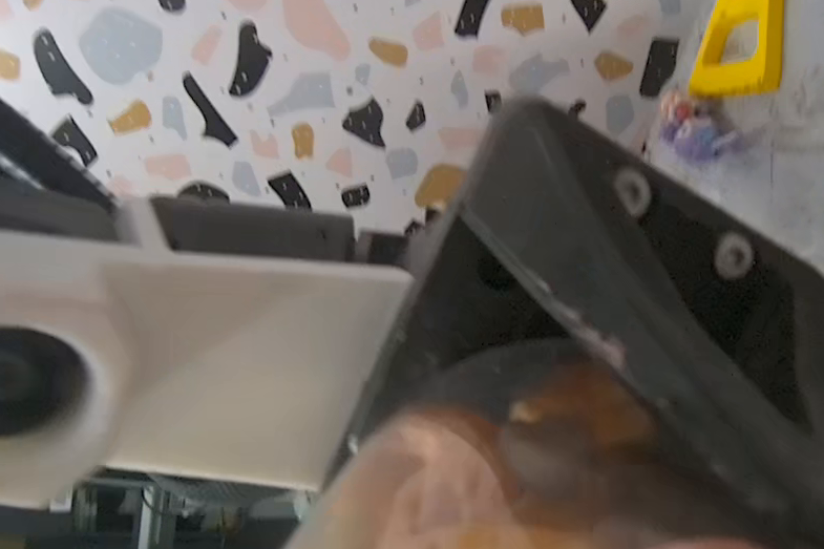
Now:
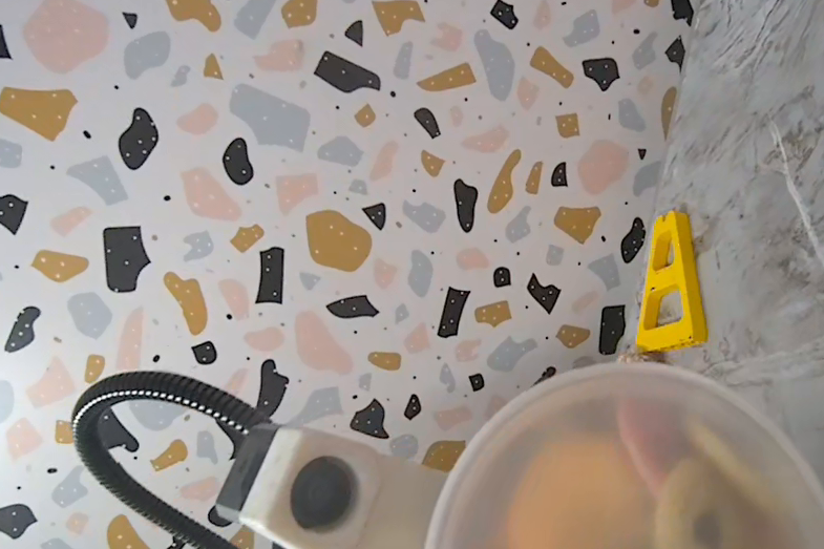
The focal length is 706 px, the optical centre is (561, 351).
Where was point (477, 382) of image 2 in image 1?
[493, 102]
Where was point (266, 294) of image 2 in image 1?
out of view
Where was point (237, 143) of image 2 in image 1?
out of view
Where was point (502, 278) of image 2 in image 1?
out of view
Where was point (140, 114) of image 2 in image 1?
out of view
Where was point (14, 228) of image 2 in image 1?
out of view
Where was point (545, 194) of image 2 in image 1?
out of view
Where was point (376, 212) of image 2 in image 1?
out of view
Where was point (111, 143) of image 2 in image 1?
out of view
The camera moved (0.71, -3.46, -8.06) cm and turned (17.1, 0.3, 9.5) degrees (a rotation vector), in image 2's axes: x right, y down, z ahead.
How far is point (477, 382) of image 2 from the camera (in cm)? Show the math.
Same point in image 1: (493, 102)
Lens distortion: small, but non-square pixels can throw off triangulation
Estimated depth ≈ 80.0 cm
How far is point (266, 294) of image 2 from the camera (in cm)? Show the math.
Same point in image 1: out of view, so can't triangulate
Estimated depth ≈ 69.3 cm
